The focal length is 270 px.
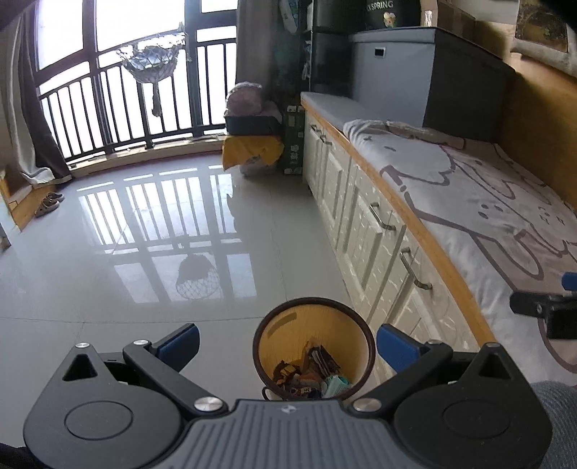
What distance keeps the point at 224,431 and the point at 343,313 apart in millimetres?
559

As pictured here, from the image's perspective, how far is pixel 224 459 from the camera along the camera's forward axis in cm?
4.2

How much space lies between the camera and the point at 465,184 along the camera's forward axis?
44.3 cm

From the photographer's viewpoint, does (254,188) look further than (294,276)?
Yes

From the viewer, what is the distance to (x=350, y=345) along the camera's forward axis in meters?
0.611

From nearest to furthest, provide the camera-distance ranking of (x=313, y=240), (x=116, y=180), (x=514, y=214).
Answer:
1. (x=514, y=214)
2. (x=313, y=240)
3. (x=116, y=180)

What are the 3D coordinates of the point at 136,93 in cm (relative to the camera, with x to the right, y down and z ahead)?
(-118.3, -131.4, 153.8)

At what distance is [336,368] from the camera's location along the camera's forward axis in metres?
0.660

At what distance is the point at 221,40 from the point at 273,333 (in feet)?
6.477

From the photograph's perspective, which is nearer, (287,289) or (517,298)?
(517,298)

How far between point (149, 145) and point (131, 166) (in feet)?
0.761

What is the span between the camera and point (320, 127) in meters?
1.026

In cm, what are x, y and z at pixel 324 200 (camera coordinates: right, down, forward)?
(15.2, -26.4, 111.1)

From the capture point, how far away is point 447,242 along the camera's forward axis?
0.320 meters

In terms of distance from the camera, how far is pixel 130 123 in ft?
5.550

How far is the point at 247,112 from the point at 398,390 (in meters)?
1.544

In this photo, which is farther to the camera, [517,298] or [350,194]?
[350,194]

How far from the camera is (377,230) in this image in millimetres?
621

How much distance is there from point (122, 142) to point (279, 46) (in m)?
1.468

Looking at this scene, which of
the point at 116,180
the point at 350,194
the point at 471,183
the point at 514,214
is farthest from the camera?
the point at 116,180

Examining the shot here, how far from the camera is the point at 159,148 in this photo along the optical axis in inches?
72.29

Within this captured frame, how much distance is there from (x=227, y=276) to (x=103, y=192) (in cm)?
137.2

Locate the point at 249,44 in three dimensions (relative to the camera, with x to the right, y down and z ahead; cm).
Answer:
(-26.3, -146.5, 135.6)
